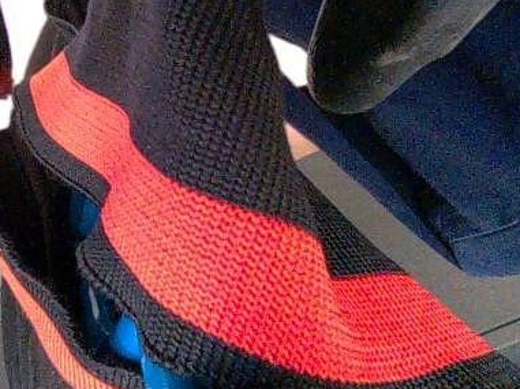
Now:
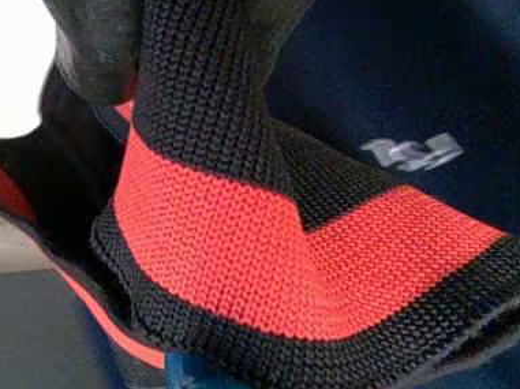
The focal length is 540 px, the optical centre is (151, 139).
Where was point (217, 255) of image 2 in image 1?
moved
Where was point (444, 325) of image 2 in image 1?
on the gripper
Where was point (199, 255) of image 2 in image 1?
moved
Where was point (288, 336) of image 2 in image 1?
moved
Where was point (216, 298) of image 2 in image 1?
moved
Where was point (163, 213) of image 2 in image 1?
moved
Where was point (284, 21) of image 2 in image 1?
on the gripper
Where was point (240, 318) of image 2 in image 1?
moved
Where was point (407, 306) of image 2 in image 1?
on the gripper
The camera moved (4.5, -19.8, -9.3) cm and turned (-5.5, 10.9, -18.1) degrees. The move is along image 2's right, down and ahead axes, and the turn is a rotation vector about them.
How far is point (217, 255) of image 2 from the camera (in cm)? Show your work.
Same point in image 1: it moved, so can't triangulate
Depth by eye: about 6.4 cm
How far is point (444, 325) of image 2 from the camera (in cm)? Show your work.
Same point in image 1: it moves with the camera, so can't triangulate
Depth by eye: about 6.7 cm
